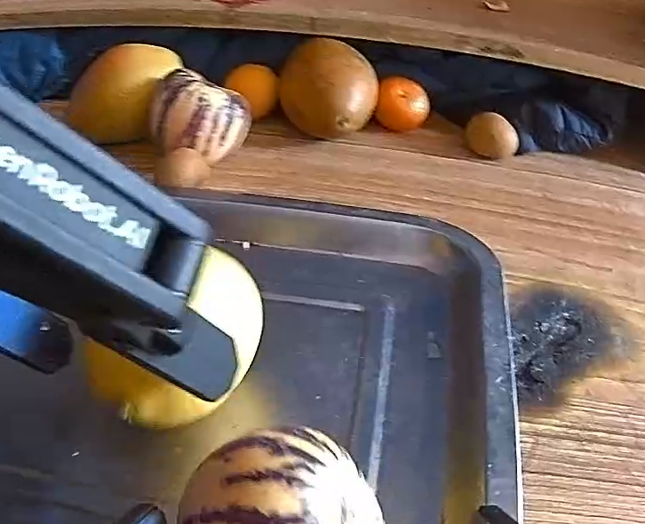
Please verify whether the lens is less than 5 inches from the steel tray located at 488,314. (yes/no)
No.
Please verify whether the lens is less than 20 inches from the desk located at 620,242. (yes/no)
Yes.
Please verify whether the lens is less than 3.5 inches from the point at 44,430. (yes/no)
No.
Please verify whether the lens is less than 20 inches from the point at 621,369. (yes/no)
Yes.
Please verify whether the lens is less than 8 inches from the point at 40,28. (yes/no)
No.
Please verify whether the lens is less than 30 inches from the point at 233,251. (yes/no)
Yes.
